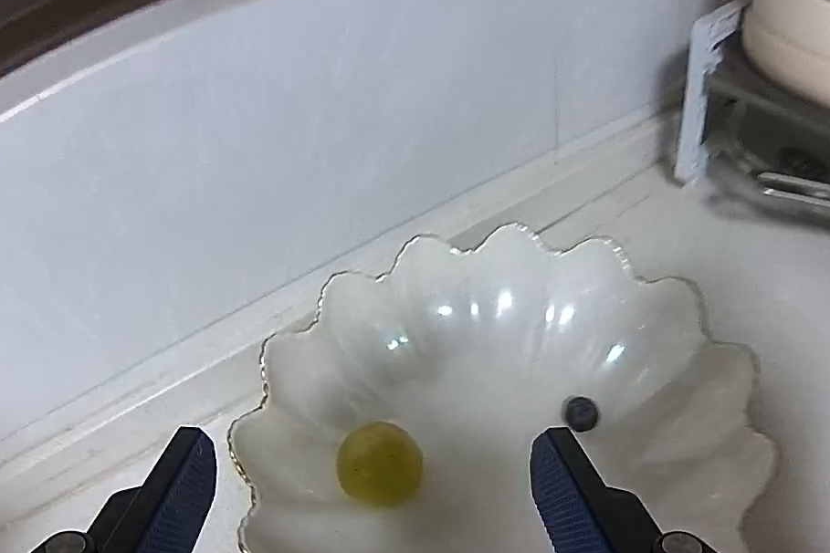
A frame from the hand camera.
The physical width of the grape comes out to 1.9 inches.
The range from the camera to the grape is 11.2 inches.
distance from the bowl @ x=699, y=493 to the grape @ x=380, y=463 is roughly 6.8 inches
